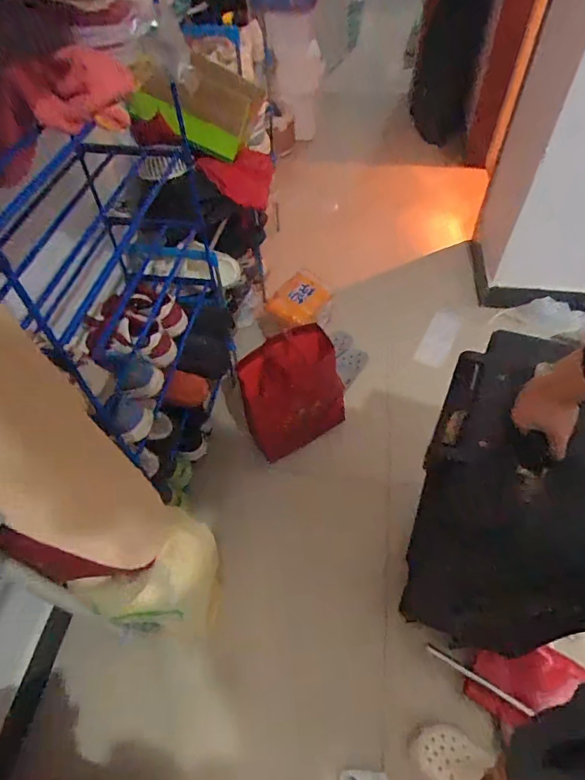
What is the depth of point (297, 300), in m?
1.60
